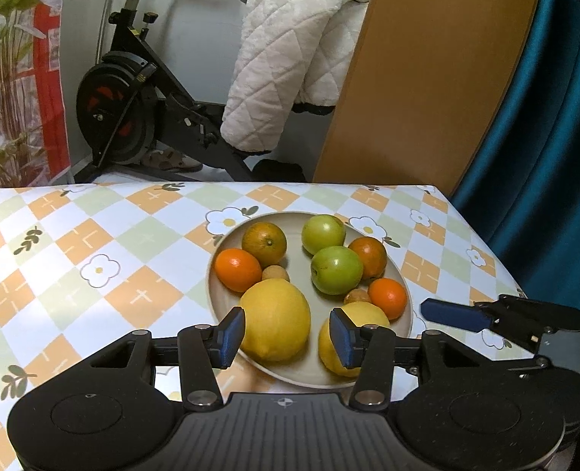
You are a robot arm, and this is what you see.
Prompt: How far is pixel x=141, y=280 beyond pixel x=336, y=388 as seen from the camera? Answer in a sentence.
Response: The distance from the camera to pixel x=141, y=280 minus the distance to pixel x=336, y=388 comes out to 53 mm.

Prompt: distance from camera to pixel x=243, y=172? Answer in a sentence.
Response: From where the picture was taken, pixel x=243, y=172 is about 1021 mm away.

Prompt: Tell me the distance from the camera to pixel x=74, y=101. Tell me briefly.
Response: Pixel x=74, y=101 sits 913 mm from the camera.

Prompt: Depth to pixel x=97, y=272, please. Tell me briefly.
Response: Along the camera's viewing axis, pixel x=97, y=272 is 230 mm out.

